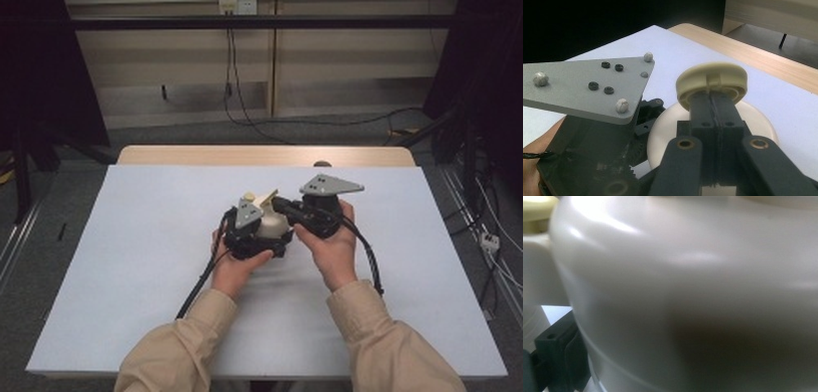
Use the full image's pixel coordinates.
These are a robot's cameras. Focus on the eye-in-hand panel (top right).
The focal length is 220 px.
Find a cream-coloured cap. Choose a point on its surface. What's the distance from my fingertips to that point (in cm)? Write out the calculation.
Where the fingertips would meet: at (706, 108), depth ~ 11.2 cm
Cream-coloured cap: at (712, 82), depth ~ 10.0 cm
Forward = object depth - fingertip depth = 10.0 - 11.2 = -1.2 cm
Right of the fingertips ~ 0.2 cm
Down from the fingertips ~ -1.3 cm
Distance = sqrt(forward**2 + right**2 + down**2) = sqrt((-1.2)**2 + 0.2**2 + (-1.3)**2) = 1.8 cm
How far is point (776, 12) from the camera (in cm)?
135.8
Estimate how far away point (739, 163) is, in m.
0.076
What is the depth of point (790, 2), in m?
1.272
